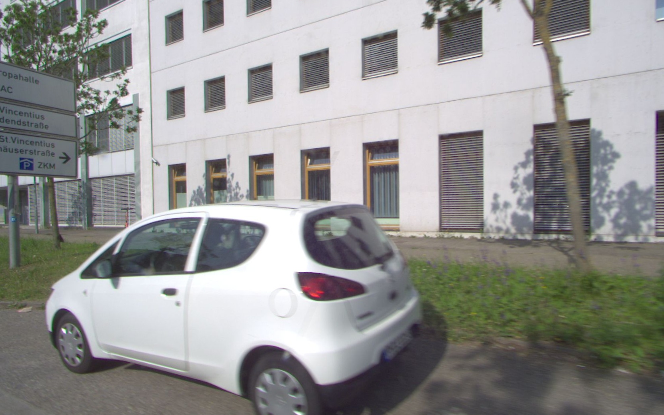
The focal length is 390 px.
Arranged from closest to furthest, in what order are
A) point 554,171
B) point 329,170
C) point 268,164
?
point 554,171, point 329,170, point 268,164

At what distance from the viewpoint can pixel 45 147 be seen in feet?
33.3

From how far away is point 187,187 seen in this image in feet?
70.3

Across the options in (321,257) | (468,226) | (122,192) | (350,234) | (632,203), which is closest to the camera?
(321,257)

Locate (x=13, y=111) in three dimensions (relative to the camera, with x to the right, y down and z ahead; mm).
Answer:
(-7520, -2173, 9577)

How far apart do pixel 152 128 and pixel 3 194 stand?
24098 millimetres

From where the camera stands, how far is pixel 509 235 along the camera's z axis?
36.4 feet

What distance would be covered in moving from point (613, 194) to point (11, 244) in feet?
62.0

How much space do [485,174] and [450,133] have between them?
5.26 ft

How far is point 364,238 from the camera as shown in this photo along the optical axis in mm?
3060

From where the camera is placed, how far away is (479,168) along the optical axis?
12130mm

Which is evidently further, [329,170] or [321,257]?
[329,170]

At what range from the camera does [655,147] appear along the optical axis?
9.29m

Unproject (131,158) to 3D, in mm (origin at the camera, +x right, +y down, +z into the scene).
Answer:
(-10741, -2495, 21465)

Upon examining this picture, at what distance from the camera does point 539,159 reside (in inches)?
428

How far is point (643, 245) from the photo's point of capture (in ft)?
29.5

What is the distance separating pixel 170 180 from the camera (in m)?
19.6

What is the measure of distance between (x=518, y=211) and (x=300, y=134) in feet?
27.0

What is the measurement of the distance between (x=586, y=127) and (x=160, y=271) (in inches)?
447

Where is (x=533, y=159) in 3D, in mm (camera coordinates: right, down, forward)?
(5596, -1272, 10763)

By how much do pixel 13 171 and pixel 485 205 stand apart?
12227 mm

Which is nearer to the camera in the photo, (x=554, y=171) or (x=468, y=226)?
(x=554, y=171)

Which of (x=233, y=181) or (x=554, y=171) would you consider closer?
(x=554, y=171)
